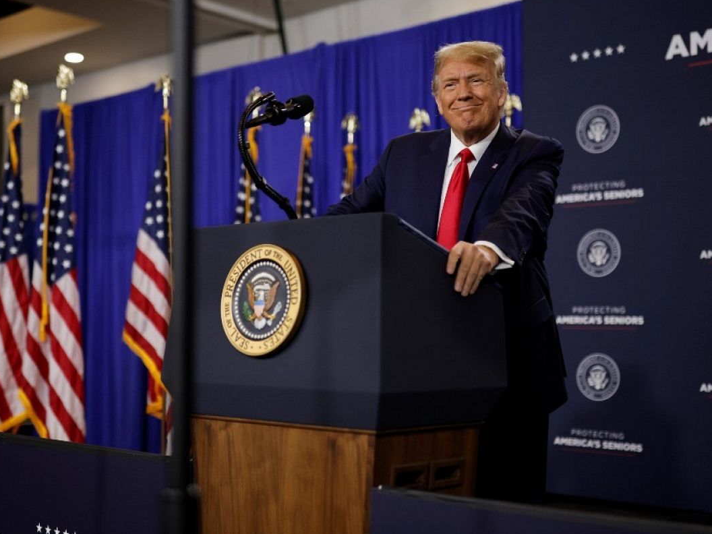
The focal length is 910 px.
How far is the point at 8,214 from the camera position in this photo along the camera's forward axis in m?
6.39

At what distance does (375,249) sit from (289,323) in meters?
0.20

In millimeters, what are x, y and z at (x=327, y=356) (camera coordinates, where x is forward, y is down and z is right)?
(1479, 146, -47)

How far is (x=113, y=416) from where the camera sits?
7.82 m

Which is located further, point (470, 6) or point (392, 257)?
point (470, 6)

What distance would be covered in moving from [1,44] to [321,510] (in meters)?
7.92

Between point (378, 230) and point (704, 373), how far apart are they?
2.95 meters

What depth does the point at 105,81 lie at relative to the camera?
346 inches

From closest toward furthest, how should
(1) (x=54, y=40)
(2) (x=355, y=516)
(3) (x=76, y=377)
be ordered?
(2) (x=355, y=516) → (3) (x=76, y=377) → (1) (x=54, y=40)

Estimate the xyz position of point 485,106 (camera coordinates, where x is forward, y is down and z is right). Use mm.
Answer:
(2023, -355, 288)

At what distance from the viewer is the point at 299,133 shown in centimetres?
678

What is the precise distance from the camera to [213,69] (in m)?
7.83

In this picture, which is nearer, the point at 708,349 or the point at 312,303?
the point at 312,303

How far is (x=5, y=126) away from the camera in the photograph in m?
9.50

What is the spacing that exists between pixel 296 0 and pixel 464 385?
5963mm

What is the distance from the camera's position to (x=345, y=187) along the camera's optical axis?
240 inches

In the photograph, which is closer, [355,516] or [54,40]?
[355,516]

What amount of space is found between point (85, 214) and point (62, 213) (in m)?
2.13

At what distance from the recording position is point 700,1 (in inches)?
158

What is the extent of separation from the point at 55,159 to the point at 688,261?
4.12 metres

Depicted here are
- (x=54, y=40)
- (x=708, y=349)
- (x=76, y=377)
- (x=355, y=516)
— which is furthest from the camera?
(x=54, y=40)

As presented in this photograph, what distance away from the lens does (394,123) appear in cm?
620

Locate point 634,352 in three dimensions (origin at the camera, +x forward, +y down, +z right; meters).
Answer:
(4.15, 0.39, 1.26)
